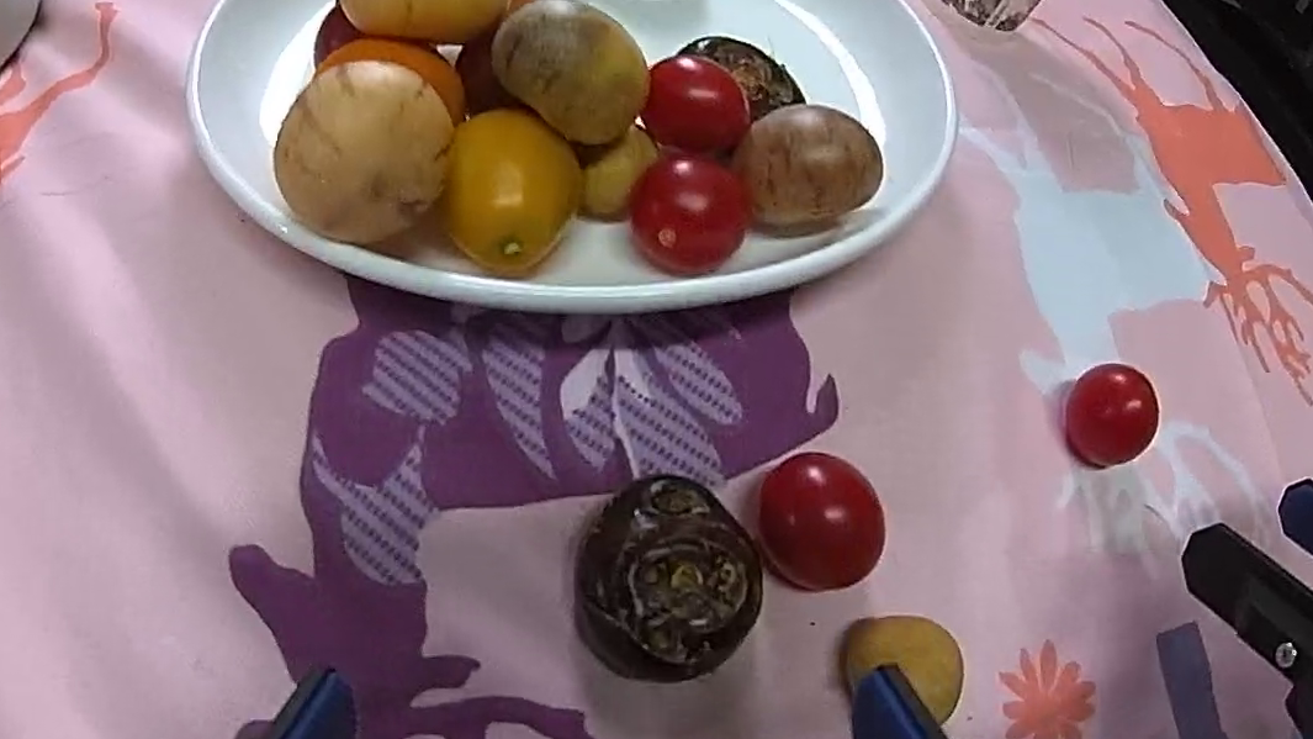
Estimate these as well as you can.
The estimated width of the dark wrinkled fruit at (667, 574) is 4.1 cm.
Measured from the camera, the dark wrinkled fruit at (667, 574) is 15.5 cm away.
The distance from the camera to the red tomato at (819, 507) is 16.3 cm.
